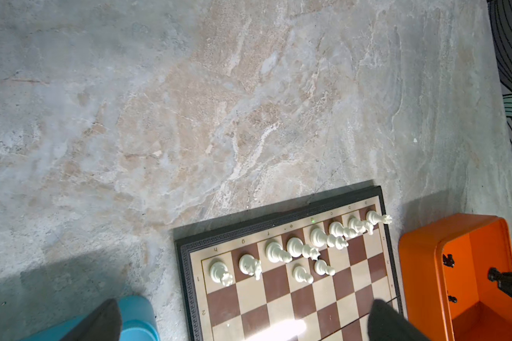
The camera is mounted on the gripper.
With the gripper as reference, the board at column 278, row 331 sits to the right.
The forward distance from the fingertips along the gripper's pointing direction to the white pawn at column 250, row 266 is 13 centimetres.
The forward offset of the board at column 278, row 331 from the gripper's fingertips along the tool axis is 12 centimetres.
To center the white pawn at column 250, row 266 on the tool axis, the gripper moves 1 centimetre to the right and 11 centimetres down.
